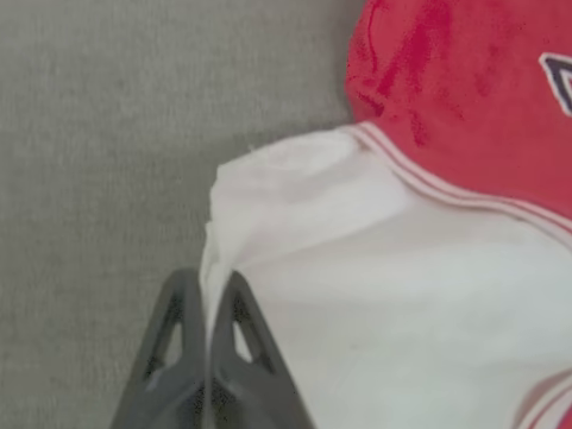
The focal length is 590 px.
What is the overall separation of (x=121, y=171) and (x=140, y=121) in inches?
0.98

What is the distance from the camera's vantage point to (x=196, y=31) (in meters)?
0.268

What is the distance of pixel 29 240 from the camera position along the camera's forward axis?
0.219 m

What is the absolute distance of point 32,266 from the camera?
0.707ft

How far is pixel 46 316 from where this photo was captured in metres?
0.210

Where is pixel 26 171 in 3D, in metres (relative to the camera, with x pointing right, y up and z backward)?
(-0.106, 0.017, -0.229)

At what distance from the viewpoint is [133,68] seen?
25.5cm

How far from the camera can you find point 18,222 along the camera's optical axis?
22.1cm

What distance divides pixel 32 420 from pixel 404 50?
0.217 meters

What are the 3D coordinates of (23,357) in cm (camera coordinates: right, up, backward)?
(-9.5, -5.2, -20.4)

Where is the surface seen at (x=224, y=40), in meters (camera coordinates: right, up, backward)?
(-0.029, 0.081, -0.268)

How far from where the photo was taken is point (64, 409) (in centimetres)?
20.0

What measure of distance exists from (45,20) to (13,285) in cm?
12.7

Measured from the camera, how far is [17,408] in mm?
198

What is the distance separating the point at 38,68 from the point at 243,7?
100 millimetres

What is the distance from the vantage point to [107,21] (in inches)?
10.35
